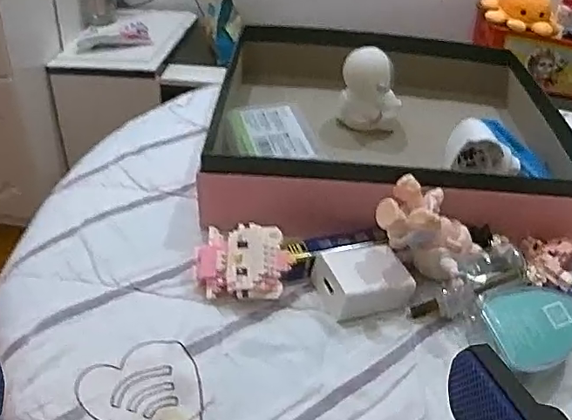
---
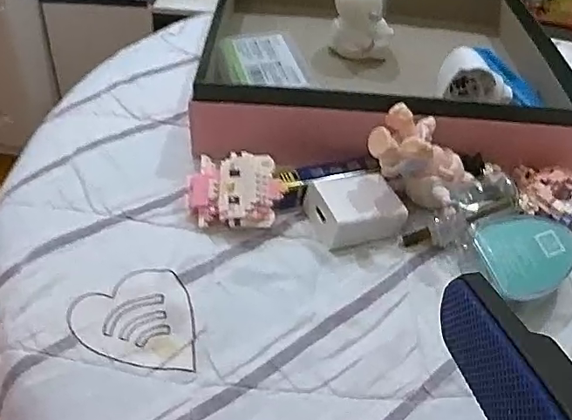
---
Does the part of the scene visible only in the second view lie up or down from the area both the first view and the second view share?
down
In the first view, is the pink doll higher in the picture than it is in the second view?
no
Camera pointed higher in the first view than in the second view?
yes
